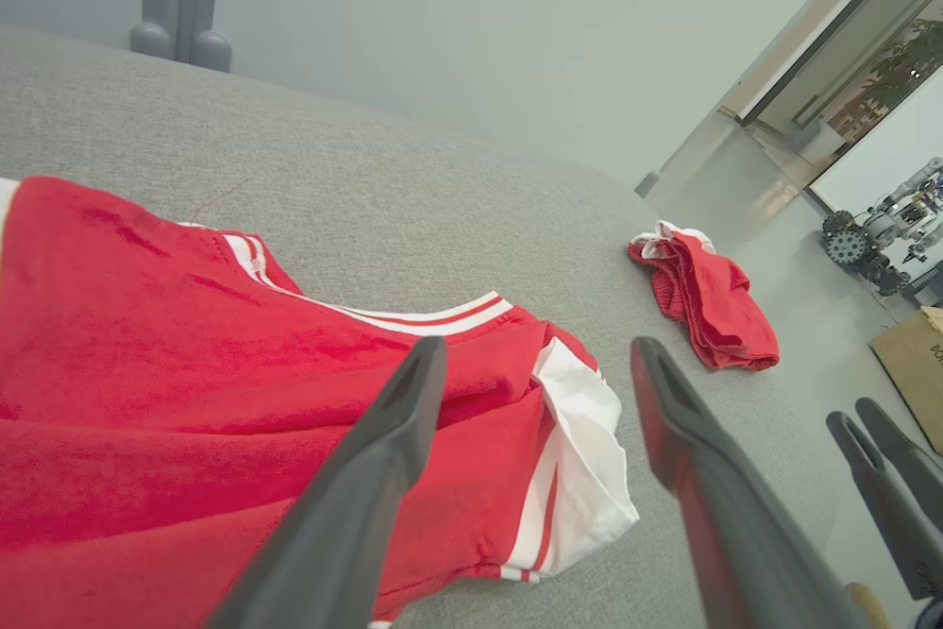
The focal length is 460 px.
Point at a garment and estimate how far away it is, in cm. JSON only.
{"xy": [701, 284], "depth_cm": 41.5}
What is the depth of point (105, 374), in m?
0.12
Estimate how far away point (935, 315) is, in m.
1.99
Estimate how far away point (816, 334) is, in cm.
187.8
